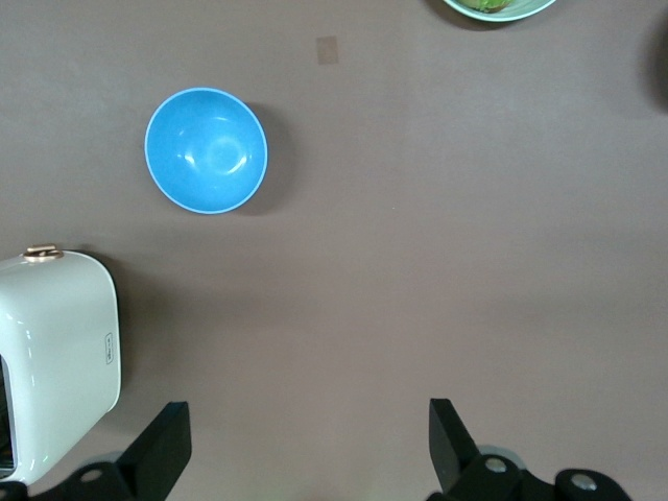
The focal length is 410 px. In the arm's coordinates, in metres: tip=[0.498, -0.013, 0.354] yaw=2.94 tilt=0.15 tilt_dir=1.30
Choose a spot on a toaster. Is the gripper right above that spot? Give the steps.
Toaster: pixel (57, 344)
Going straight down, the gripper lands at: (331, 235)
Gap right in the image ≈ -0.289 m
Gap up in the image ≈ -0.087 m
Image right, in the arm's axes = (cos(yaw), sin(yaw)) = (cos(2.94), sin(2.94)) = (-0.980, 0.200)
Image up, in the arm's axes = (-sin(yaw), cos(yaw)) = (-0.200, -0.980)
Move = gap right * image right + gap up * image up = -0.289 * (-0.980, 0.200) + (-0.087) * (-0.200, -0.980) = (0.301, 0.027) m
Goal = tip + move = (0.498, -0.013) + (0.301, 0.027) = (0.799, 0.014) m
Length of the move = sqrt(0.301^2 + 0.027^2) = 0.302 m
Lined up (within 0.02 m)? 0.302 >= 0.02, so no
